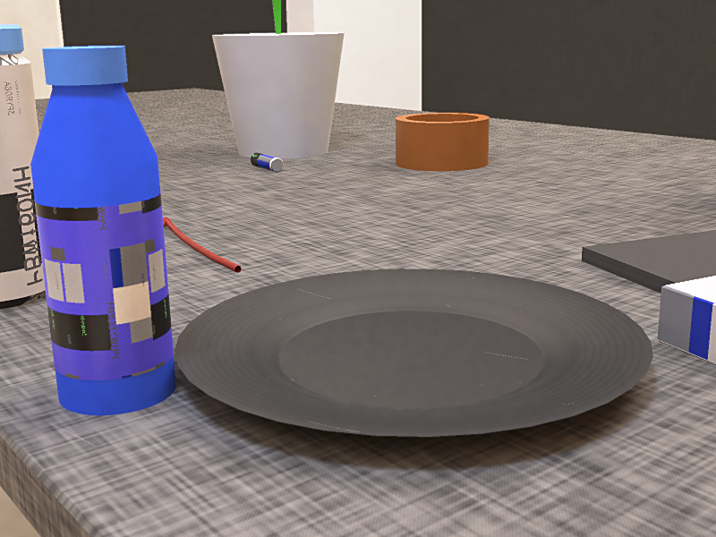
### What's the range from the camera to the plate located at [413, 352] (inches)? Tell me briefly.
15.7 in.

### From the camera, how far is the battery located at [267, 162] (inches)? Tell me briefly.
Depth: 35.5 in.

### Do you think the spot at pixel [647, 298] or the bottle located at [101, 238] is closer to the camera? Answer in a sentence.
The bottle located at [101, 238] is nearer the lens.

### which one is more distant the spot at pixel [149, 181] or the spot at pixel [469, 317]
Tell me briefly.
The spot at pixel [469, 317], I'd say.

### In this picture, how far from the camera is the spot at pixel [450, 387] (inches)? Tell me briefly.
Close to 14.2 in.

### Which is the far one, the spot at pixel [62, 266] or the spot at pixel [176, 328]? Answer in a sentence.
The spot at pixel [176, 328] sits farther back.

